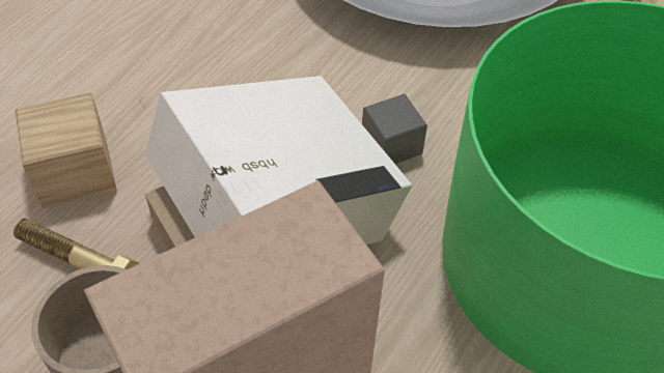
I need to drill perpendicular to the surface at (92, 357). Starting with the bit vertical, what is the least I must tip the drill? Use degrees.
0°
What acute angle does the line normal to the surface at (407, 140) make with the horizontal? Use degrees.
0°
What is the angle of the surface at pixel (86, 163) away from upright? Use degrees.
0°
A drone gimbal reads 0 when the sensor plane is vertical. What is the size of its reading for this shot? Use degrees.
53°
